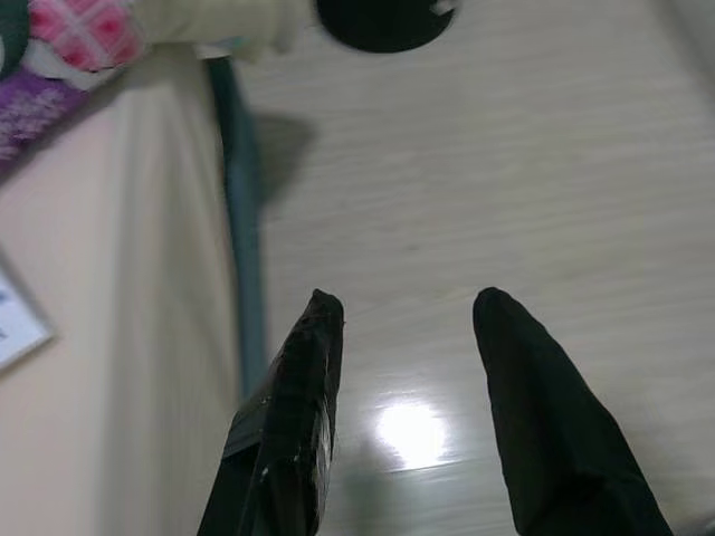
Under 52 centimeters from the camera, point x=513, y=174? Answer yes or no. No.
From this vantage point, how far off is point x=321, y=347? I'd estimate 8.0 centimeters.
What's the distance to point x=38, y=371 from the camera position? About 33.5 centimeters from the camera.
